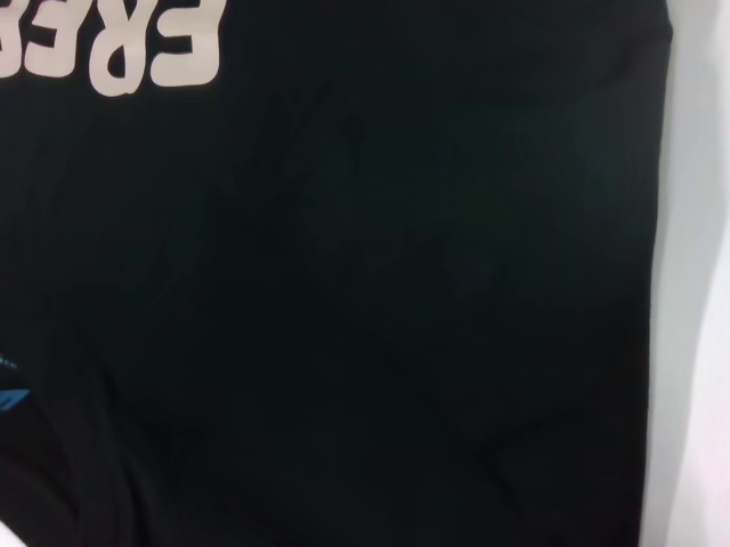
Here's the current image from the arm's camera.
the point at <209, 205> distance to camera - 0.27 metres
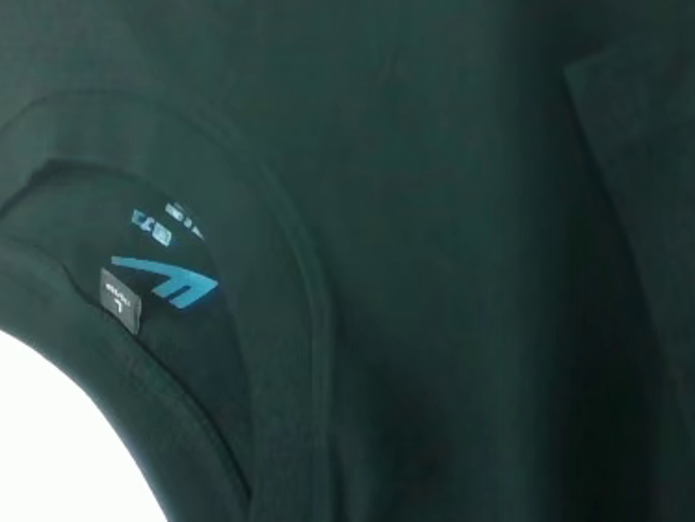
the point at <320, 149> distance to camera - 0.29 metres
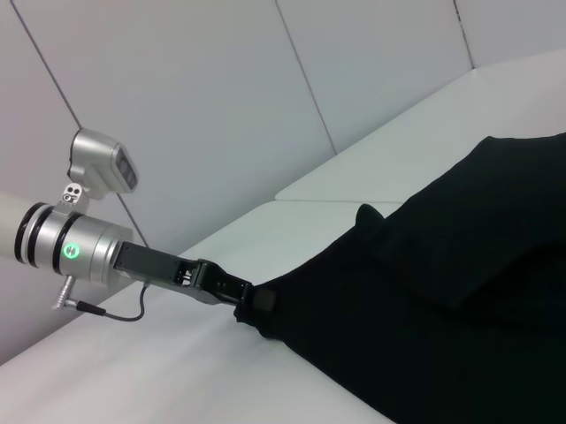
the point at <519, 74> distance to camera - 0.99 metres
